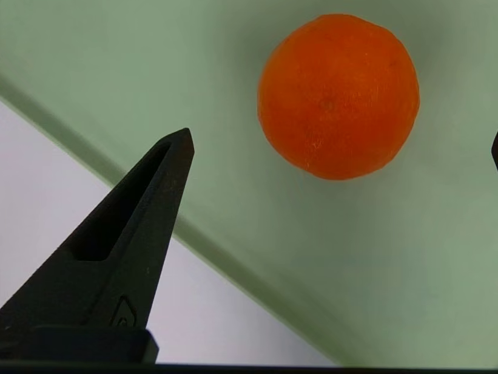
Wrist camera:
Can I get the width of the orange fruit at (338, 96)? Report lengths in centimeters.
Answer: 6.8 centimeters
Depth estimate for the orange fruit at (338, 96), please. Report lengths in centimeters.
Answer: 15.3 centimeters
